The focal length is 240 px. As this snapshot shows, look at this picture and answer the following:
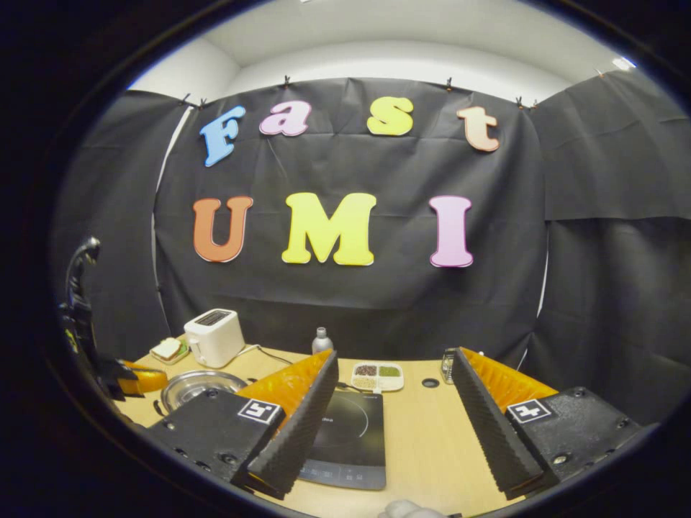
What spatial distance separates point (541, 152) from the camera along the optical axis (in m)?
0.669

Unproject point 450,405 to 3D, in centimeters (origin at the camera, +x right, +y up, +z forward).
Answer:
(25.5, -44.5, 45.7)

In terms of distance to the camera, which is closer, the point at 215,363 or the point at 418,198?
the point at 215,363

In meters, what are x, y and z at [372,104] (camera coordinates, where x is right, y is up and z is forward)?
(0.079, 0.822, 0.867)

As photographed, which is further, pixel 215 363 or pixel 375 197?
pixel 375 197

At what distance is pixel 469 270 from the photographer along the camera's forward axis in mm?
773

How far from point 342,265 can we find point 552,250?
82.6 centimetres

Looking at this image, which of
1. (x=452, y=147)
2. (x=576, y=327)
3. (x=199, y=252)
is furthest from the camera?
(x=199, y=252)

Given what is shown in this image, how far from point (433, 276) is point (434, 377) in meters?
0.403

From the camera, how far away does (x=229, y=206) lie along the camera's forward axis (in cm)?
90.4

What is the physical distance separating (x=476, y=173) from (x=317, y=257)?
725 mm

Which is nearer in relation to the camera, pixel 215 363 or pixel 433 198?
pixel 215 363

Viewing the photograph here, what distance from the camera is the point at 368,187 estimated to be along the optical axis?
2.778ft

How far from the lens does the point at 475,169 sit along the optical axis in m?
0.767

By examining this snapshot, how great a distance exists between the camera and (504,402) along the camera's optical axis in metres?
0.066

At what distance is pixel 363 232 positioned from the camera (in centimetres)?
83.5

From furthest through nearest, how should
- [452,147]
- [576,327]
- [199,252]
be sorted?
[199,252] → [452,147] → [576,327]

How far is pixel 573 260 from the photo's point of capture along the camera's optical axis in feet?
1.709

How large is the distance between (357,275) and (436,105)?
38.20 inches

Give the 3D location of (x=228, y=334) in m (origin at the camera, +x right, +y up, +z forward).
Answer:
(-0.440, -0.297, 0.733)

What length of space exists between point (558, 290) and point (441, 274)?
0.479 m

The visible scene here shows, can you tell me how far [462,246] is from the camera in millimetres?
761

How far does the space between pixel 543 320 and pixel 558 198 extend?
575 millimetres
